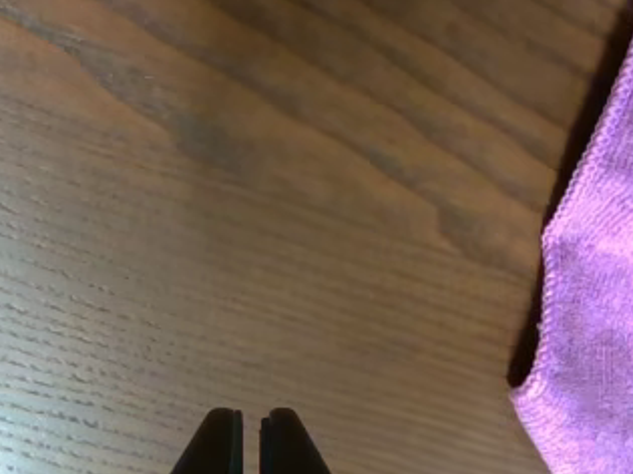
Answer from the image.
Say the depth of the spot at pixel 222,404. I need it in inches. Estimated at 7.5 inches.
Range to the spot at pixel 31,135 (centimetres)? About 15.4 centimetres.
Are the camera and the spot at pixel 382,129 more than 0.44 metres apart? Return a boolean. False
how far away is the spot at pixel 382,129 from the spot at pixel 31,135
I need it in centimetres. They're about 9.3 centimetres apart.
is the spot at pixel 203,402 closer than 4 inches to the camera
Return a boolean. False
